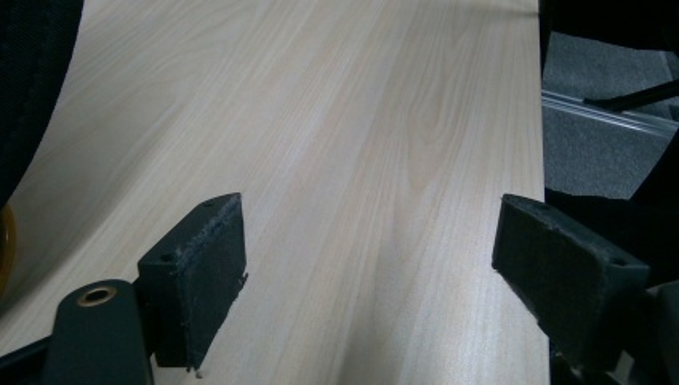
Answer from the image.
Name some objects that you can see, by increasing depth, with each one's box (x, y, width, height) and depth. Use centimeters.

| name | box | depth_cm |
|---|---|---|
| yellow round object | [0, 205, 16, 92] | 16.2 |
| black fabric object | [631, 133, 48, 79] | 42.1 |

